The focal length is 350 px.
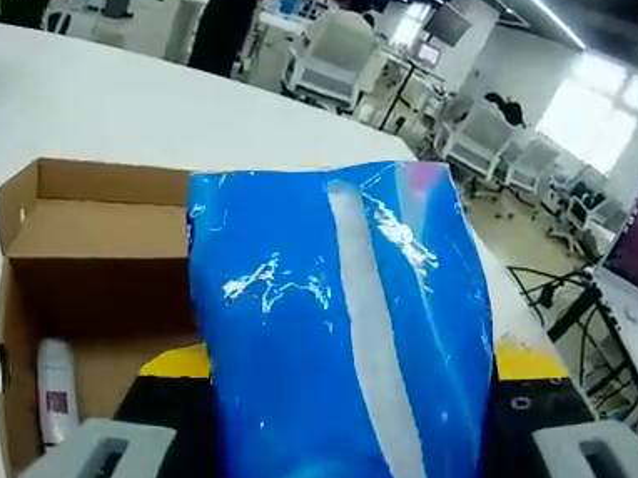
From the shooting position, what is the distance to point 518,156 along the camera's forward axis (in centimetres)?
286.7

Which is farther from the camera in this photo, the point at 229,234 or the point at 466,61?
the point at 466,61

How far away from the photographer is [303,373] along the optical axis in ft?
0.25

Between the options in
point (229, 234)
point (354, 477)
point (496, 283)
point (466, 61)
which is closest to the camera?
point (354, 477)

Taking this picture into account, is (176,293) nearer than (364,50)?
Yes

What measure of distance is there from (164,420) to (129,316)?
0.646ft

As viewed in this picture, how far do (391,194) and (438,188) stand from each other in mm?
19

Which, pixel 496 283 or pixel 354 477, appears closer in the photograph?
pixel 354 477

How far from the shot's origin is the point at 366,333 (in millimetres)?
82

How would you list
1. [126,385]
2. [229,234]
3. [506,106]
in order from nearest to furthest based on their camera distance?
[229,234] → [126,385] → [506,106]

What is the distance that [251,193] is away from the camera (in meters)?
0.10

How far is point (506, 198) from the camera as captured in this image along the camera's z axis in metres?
3.81

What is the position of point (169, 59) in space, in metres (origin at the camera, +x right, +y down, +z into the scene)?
(-1.343, -1.505, 2.581)

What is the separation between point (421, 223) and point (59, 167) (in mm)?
334

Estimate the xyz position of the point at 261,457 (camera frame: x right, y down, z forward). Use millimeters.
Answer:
(-14, 51, 70)

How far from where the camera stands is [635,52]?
2678 mm

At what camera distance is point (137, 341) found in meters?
0.25

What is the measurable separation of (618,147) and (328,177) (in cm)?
503.3

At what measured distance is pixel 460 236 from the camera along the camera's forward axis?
0.325 ft

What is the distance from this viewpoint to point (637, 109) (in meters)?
2.91

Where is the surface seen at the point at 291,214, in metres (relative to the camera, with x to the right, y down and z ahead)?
(-0.008, -0.007, 0.098)

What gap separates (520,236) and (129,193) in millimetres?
3491

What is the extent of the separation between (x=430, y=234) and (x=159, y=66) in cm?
88.2
